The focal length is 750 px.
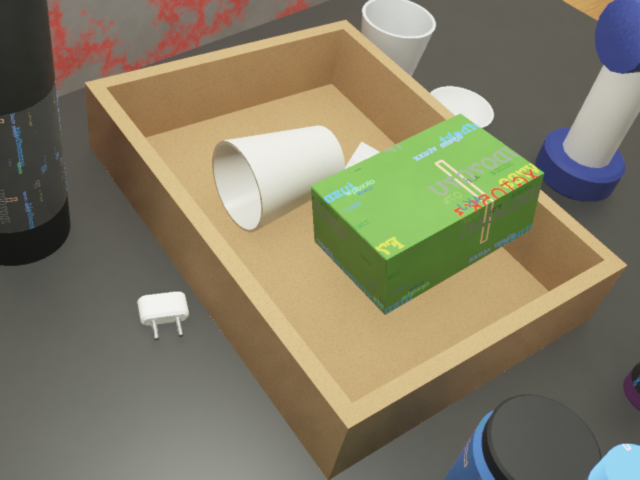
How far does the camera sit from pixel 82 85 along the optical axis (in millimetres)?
1107

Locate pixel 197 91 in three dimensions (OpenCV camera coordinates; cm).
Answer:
(-12.2, -14.8, 75.0)

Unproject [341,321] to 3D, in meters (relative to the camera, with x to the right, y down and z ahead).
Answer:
(0.018, 0.069, 0.635)

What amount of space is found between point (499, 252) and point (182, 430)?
13.70 inches

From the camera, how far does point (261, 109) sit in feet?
2.666

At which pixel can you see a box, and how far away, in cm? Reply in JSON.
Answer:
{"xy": [424, 210], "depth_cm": 57.8}

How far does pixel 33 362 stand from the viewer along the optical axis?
0.564 metres

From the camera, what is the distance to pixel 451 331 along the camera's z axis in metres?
0.647

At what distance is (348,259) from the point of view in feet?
1.977

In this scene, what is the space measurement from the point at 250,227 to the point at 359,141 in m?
0.190

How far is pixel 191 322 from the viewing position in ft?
2.008

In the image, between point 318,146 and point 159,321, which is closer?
point 159,321

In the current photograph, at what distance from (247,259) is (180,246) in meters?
0.067

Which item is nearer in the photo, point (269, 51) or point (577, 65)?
point (269, 51)

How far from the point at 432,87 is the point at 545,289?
1.028ft

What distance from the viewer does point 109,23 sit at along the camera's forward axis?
107.1 centimetres

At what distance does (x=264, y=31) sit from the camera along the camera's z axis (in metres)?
0.923

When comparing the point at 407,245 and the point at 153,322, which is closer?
the point at 407,245
